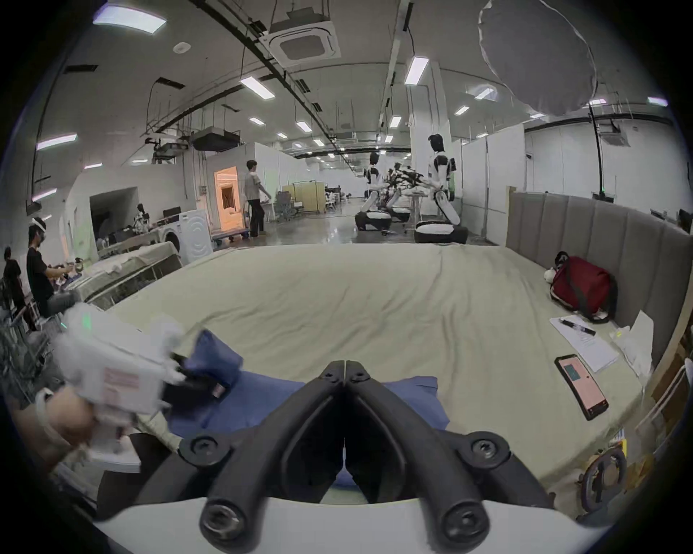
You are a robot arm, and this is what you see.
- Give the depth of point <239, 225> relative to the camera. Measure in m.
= 6.855
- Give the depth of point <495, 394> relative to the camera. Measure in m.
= 0.233
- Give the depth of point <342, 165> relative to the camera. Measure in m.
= 7.291
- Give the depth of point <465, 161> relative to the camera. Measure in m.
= 3.173
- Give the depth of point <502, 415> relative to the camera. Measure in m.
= 0.196
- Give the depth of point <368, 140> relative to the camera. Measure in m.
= 7.175
